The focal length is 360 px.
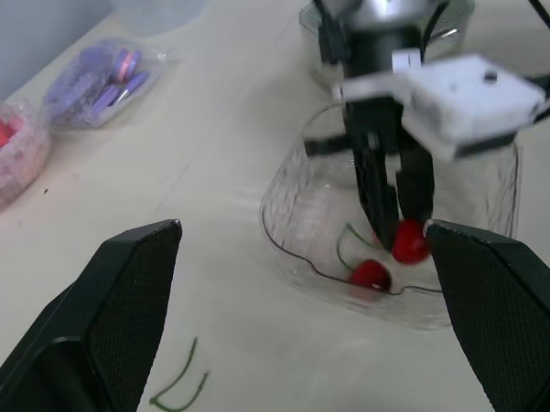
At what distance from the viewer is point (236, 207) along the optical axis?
342 millimetres

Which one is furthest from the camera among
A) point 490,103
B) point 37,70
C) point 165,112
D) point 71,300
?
point 37,70

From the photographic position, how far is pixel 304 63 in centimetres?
47.3

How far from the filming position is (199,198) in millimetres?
360

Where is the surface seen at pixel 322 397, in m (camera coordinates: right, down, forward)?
(0.031, 0.124, 0.232)

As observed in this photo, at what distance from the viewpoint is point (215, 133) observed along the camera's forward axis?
420 mm

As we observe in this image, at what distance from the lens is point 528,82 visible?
0.16 metres

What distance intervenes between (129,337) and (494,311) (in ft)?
0.23

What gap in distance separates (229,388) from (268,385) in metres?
0.03

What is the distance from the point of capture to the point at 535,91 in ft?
0.49

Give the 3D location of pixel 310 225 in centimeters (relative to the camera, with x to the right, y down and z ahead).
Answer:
(3.1, 1.6, 31.2)

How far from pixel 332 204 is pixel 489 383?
9.94 inches

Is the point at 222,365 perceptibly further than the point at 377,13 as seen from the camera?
Yes

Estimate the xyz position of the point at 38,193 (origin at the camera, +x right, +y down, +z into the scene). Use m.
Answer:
(-0.274, -0.015, 0.412)

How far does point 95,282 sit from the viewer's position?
0.208 ft

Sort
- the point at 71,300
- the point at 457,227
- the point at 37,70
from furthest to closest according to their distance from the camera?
the point at 37,70, the point at 457,227, the point at 71,300

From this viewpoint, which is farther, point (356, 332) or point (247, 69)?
point (247, 69)

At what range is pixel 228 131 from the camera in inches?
16.46

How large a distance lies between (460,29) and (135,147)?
37.5 cm

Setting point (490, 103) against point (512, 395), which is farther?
point (490, 103)

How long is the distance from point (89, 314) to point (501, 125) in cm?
16.1

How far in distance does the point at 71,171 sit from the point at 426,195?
0.39 metres

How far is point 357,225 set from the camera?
1.005ft
